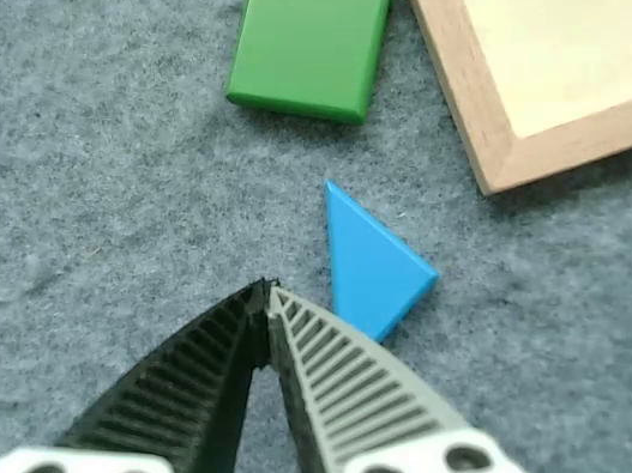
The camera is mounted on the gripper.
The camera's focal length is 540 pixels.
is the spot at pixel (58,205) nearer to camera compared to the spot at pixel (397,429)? No
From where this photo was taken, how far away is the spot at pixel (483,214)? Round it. Depth: 5 inches.
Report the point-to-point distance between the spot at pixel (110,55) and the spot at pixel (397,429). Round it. About 5 inches, straight-line.
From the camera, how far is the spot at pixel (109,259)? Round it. Depth: 6 inches.
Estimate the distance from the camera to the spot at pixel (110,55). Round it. Roughly 6 inches from the viewpoint.
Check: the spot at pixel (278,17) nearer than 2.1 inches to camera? No
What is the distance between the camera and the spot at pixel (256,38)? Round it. It's roughly 5 inches from the lens.
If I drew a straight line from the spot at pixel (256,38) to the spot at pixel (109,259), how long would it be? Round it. Approximately 3 inches.
